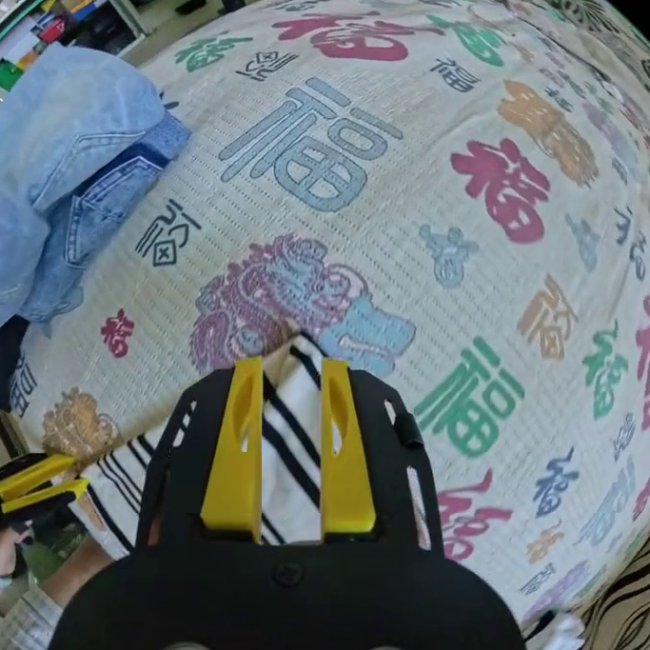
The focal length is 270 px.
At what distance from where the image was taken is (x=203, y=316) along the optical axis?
8.28 inches

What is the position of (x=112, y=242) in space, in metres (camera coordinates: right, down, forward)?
(-0.211, -0.094, 0.214)

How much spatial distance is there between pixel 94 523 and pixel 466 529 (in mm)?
458

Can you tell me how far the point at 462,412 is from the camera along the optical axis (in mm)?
201

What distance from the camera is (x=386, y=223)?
0.210 metres

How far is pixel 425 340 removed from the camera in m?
0.205

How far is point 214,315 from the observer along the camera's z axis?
0.210m

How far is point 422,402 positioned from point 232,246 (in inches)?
7.91

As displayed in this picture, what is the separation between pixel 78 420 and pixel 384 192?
39.8 cm

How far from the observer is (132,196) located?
194 mm

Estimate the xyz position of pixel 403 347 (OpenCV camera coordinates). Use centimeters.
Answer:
(6.1, 1.7, 20.5)

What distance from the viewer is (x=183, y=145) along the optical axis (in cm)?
20.3

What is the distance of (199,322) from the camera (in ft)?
0.690

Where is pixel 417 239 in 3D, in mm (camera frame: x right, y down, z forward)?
(75, -71, 209)

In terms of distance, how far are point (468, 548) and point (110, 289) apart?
0.458 metres

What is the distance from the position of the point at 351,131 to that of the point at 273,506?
346mm

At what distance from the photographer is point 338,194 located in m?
0.212

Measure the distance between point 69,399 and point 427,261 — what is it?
40.2 centimetres
